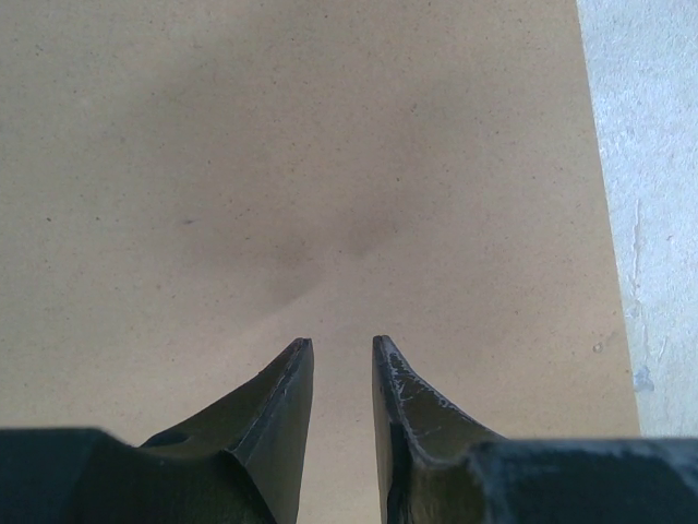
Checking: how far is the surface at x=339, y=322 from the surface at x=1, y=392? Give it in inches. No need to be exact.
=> ~5 inches
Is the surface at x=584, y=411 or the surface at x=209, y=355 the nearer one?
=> The surface at x=209, y=355
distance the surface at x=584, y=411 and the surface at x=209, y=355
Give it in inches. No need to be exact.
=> ~7 inches
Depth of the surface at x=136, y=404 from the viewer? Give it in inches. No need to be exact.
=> ~8 inches
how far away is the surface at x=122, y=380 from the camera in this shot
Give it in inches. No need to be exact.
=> ~7 inches
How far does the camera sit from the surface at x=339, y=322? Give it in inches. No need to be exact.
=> ~8 inches
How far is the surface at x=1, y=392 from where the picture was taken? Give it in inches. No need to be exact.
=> ~7 inches
